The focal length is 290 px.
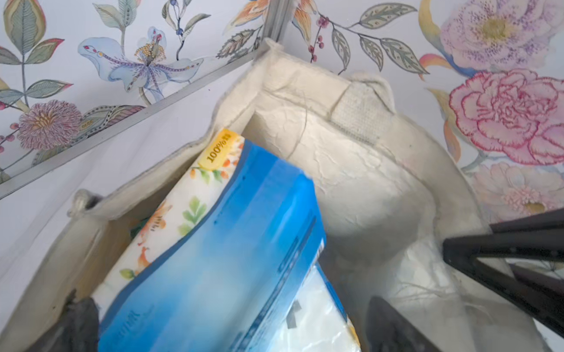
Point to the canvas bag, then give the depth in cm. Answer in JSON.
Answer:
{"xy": [361, 176], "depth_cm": 22.3}

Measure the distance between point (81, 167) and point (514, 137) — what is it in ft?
2.07

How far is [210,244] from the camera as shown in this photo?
14.8 cm

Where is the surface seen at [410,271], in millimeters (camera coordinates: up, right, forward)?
(-61, 86, 227)

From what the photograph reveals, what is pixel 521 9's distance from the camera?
39.1 cm

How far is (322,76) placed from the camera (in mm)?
196

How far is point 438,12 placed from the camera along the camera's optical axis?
442 mm

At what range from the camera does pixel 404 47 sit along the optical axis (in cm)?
49.6

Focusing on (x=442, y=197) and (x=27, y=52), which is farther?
(x=27, y=52)

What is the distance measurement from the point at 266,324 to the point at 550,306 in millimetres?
150

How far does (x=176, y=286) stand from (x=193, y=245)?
0.02m

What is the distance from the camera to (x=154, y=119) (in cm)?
46.9

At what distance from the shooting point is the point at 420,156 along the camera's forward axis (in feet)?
0.68

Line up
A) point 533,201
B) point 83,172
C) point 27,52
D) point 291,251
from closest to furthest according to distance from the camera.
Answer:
point 291,251, point 27,52, point 83,172, point 533,201

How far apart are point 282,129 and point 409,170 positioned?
0.09 meters

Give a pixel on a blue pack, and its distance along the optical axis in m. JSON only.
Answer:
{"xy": [218, 256], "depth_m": 0.148}

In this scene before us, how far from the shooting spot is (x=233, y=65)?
0.60 m

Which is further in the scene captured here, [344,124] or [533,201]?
[533,201]

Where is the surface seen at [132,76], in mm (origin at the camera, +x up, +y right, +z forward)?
(156, -252, 446)
